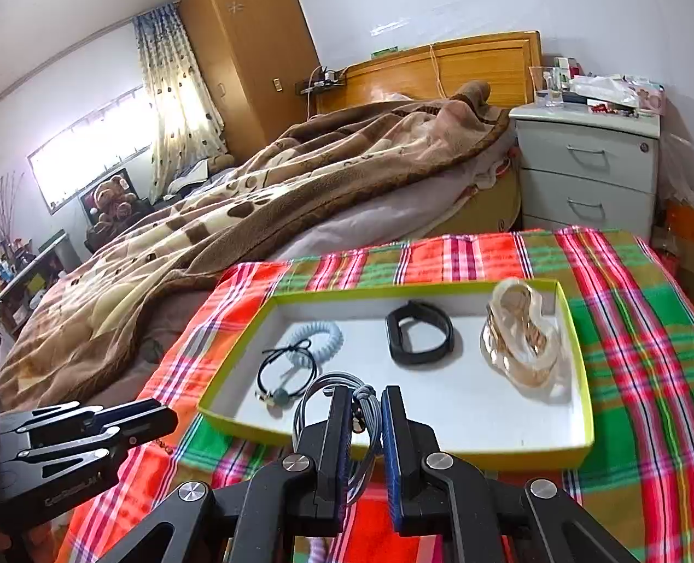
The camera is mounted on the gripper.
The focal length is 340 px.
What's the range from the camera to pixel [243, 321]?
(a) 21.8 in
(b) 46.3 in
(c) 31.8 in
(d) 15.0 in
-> d
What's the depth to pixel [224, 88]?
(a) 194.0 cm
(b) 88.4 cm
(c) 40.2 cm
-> a
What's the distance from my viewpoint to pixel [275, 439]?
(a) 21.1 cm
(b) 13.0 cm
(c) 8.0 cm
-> a
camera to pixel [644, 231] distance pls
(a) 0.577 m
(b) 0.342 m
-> a
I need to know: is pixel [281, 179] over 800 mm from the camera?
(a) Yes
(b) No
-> a
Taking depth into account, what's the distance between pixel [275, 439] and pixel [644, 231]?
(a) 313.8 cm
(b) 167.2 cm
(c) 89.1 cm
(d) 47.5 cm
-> c
